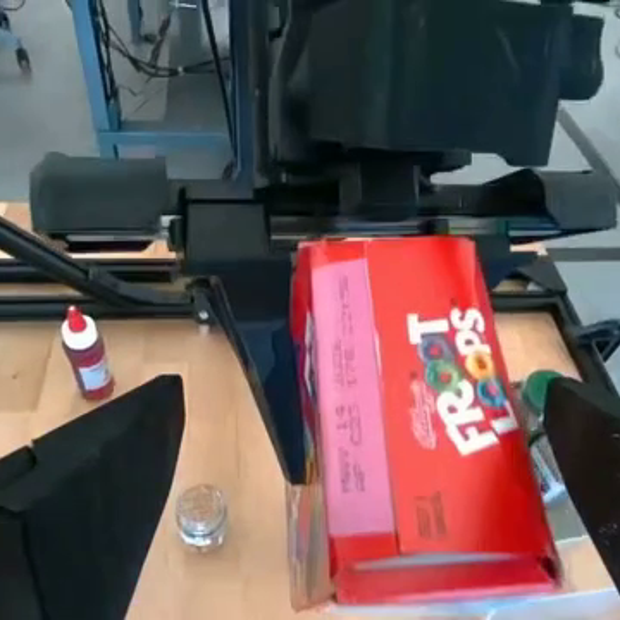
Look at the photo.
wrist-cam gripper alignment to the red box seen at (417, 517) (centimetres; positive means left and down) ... (-0.7, 1.2)
